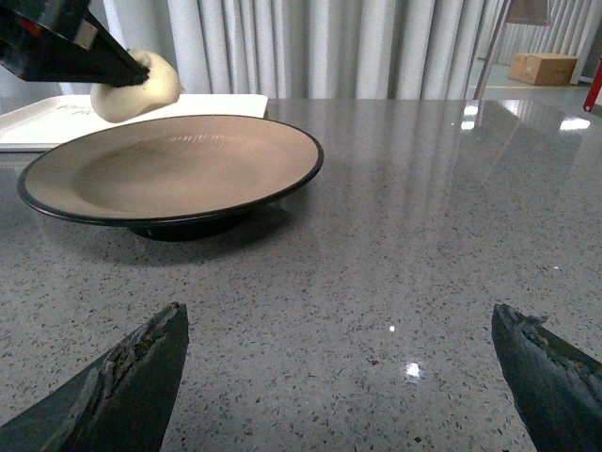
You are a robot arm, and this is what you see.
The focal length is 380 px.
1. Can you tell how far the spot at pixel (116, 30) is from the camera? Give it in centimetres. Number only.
64.7
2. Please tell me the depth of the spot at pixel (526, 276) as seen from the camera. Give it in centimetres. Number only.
24.5
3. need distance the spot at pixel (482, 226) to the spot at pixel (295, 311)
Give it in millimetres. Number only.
178
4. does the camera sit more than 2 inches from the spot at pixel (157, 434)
Yes
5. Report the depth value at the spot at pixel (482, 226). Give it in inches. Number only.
11.8
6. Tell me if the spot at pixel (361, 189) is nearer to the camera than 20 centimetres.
No
